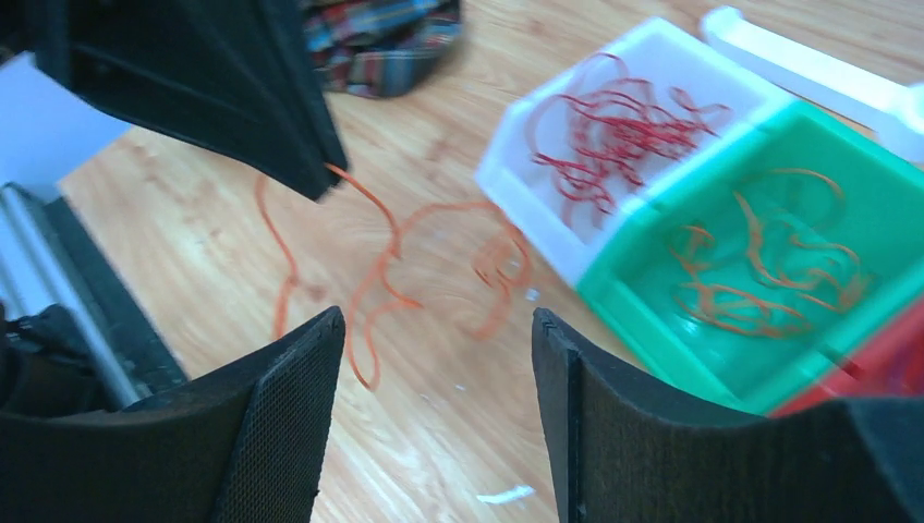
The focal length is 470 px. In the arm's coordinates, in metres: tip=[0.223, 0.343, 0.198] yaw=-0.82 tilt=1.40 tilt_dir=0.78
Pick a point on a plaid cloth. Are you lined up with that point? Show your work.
Plaid cloth: at (379, 40)
Going straight down, the gripper lands at: (495, 429)
Offset right in the image ~ -0.098 m
Offset up in the image ~ 0.361 m
Image right, in the arm's axes = (cos(yaw), sin(yaw)) = (cos(-0.82), sin(-0.82)) = (0.682, -0.731)
Image up, in the arm's axes = (-sin(yaw), cos(yaw)) = (0.731, 0.682)
Move = offset right * image right + offset up * image up = -0.098 * (0.682, -0.731) + 0.361 * (0.731, 0.682) = (0.197, 0.318) m
Target = tip + move = (0.223, 0.343) + (0.197, 0.318) = (0.420, 0.661) m
Distance to move = sqrt(0.197**2 + 0.318**2) = 0.374 m
Lined up (within 0.02 m)? 0.374 >= 0.02, so no
